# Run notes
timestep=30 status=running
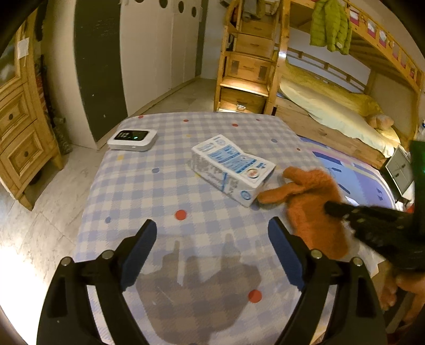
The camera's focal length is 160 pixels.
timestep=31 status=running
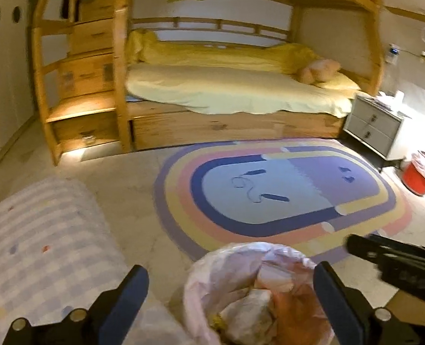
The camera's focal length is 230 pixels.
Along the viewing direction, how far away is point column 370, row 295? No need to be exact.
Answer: 59 cm
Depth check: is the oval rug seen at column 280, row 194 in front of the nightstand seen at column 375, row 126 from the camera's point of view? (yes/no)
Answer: yes
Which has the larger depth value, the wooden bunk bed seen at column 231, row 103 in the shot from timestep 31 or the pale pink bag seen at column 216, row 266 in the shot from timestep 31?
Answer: the wooden bunk bed
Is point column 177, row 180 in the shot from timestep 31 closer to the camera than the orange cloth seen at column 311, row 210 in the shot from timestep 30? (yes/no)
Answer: no
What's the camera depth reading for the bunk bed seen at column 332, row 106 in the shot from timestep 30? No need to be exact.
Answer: 107 cm
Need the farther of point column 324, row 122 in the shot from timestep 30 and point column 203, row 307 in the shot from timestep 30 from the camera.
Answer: point column 324, row 122 in the shot from timestep 30
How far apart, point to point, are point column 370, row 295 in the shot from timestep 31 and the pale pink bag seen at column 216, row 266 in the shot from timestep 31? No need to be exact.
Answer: 63 cm
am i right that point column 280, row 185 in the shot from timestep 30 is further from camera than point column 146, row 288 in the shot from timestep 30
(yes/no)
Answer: yes
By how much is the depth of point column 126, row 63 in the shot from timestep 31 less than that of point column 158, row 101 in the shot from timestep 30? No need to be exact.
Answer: 47 cm
